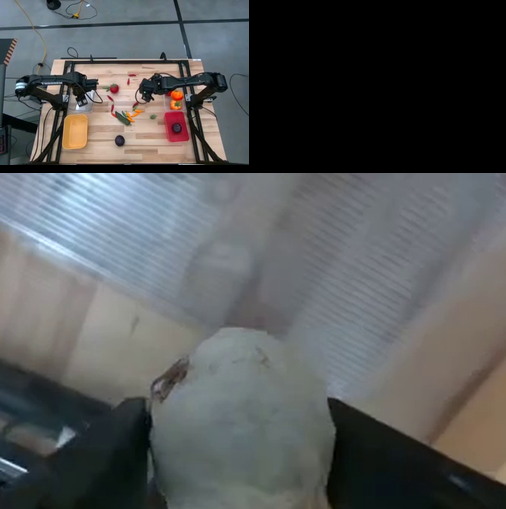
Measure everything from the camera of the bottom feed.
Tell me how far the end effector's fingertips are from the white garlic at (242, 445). 2.3 centimetres.
